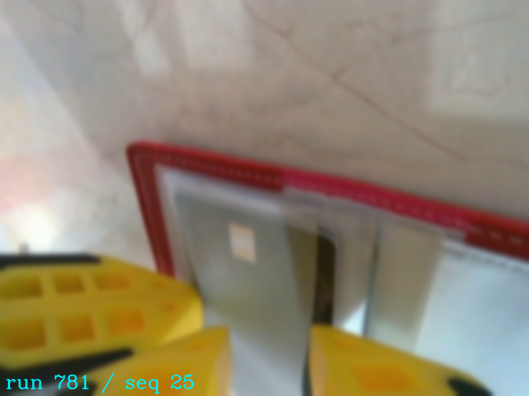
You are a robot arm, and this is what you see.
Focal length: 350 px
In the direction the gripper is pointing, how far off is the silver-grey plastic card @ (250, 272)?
0.015 m.
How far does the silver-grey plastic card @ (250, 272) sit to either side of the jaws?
0.005 m to the left.
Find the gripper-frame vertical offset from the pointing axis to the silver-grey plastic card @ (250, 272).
0.012 m up.
